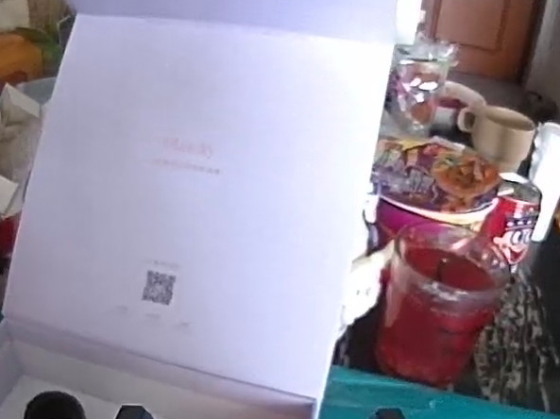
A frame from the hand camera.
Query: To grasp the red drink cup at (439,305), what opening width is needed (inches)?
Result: 3.1 in
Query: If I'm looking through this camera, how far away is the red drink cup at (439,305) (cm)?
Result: 37.4 cm
